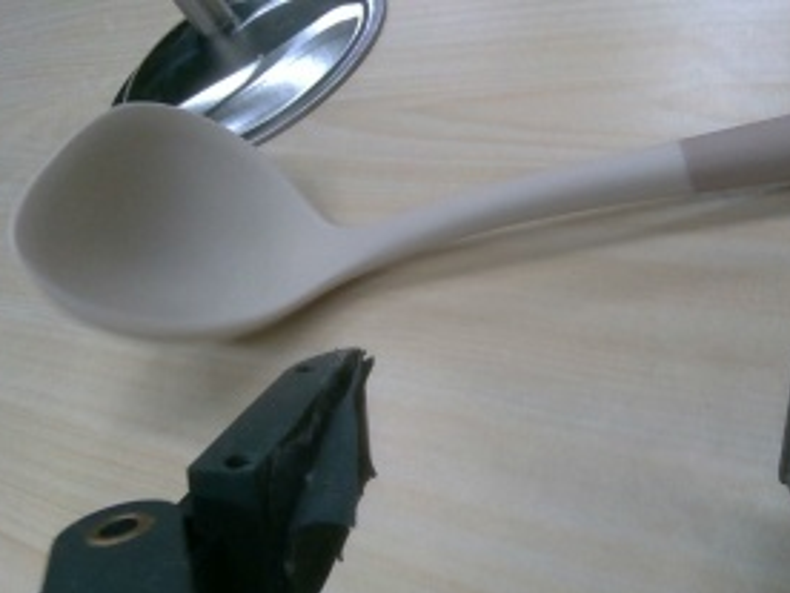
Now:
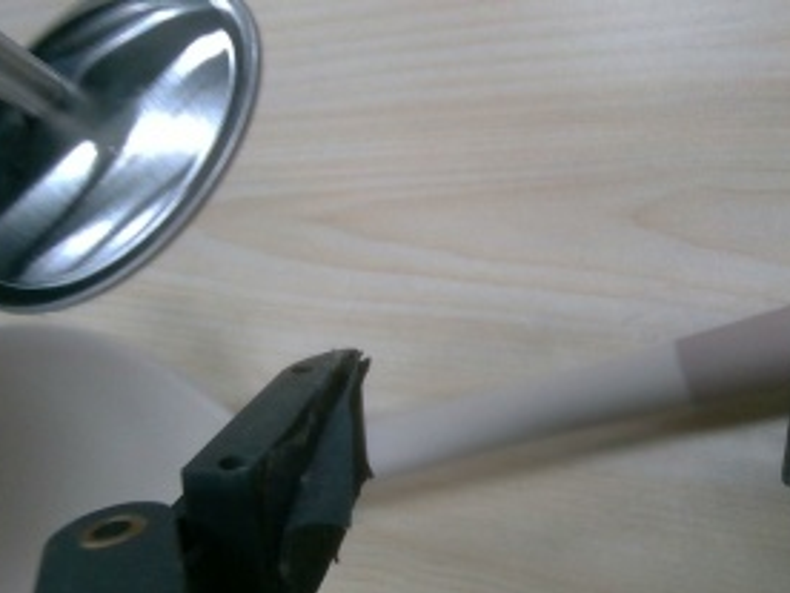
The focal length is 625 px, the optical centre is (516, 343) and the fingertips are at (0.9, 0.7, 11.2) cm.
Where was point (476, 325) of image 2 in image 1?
[524, 172]
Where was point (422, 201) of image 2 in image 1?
[496, 97]
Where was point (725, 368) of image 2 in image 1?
[721, 157]
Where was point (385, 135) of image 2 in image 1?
[474, 59]
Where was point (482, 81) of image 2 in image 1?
[556, 25]
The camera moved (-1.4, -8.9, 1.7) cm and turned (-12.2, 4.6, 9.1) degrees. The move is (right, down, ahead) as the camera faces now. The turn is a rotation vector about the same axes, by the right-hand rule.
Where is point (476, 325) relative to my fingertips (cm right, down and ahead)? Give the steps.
Same point in image 1: (524, 172)
Lens distortion: small
Corrected for the turn = (524, 172) rotated by (12.2, -4.6, -9.1) degrees = (431, 22)
Disparity in y = 22 − 325 = -303 px
Pixels from centre = 22 − 343 = -321 px
Depth = (focal length × move down − pixels from centre × move ahead) / disparity = (625 × (-8.9) − (-321) × 1.7) / (-303) = (-5562.5 − (-545.7)) / (-303) = -5016.8 / (-303) = 16.6 cm
Right of the camera = (x − centre x) × depth / focal length = (476 − 516) × 16.6 / 625 = -1.1 cm
Down from the camera = (y − centre y) × depth / focal length = (325 − 343) × 16.6 / 625 = -0.5 cm
Offset = (right, down, depth) − fingertips = (-1.1, -0.5, 16.6) − (0.9, 0.7, 11.2) = (-2.0, -1.2, 5.4) cm
If I closed now, would that point be between the fingertips? no
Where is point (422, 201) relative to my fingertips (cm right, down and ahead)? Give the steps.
Same point in image 1: (496, 97)
Lens distortion: small
Corrected for the turn = (496, 97) rotated by (12.2, -4.6, -9.1) degrees = (385, -65)
Disparity in y = -65 − 201 = -266 px
Pixels from centre = -65 − 343 = -408 px
Depth = (focal length × move down − pixels from centre × move ahead) / disparity = (625 × (-8.9) − (-408) × 1.7) / (-266) = (-5562.5 − (-693.6)) / (-266) = -4868.9 / (-266) = 18.3 cm
Right of the camera = (x − centre x) × depth / focal length = (422 − 516) × 18.3 / 625 = -2.8 cm
Down from the camera = (y − centre y) × depth / focal length = (201 − 343) × 18.3 / 625 = -4.2 cm
Offset = (right, down, depth) − fingertips = (-2.8, -4.2, 18.3) − (0.9, 0.7, 11.2) = (-3.7, -4.9, 7.1) cm
If I closed now, would that point be between the fingertips? no
